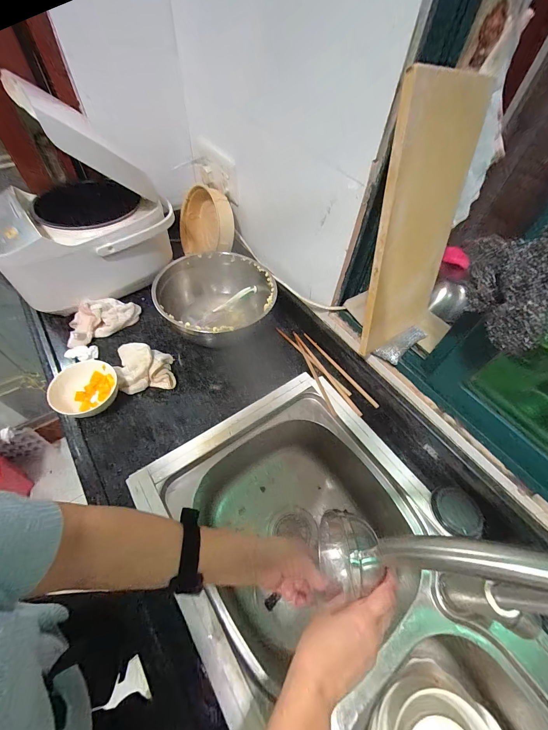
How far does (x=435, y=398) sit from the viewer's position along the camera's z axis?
0.51m

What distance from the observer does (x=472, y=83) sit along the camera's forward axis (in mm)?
382

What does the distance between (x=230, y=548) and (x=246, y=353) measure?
0.40 meters

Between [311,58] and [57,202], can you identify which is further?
[57,202]

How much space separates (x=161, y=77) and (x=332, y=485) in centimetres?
90.2

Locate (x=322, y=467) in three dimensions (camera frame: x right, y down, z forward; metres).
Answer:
(0.113, 0.236, 0.675)

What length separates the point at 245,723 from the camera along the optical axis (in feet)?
1.13

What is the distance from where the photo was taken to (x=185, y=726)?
34.6 centimetres

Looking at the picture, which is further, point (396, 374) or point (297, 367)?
point (297, 367)

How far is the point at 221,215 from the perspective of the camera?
2.508 ft

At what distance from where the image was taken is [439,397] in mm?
507

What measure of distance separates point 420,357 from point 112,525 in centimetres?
55.5

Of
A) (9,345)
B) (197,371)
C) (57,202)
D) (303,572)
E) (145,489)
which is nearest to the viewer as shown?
(303,572)

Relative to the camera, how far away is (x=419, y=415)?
1.762ft

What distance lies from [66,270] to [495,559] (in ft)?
2.53

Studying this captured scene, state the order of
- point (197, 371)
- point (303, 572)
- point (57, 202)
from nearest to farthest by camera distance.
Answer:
point (303, 572) → point (197, 371) → point (57, 202)

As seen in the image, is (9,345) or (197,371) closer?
(197,371)

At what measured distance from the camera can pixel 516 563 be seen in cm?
18.8

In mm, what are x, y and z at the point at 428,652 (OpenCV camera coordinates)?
(271, 505, 512)

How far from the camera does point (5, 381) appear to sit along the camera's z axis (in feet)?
3.32

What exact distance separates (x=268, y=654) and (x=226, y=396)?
448 mm

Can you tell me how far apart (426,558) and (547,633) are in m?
0.42

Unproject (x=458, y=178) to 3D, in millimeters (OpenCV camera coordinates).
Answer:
(297, -299, 470)
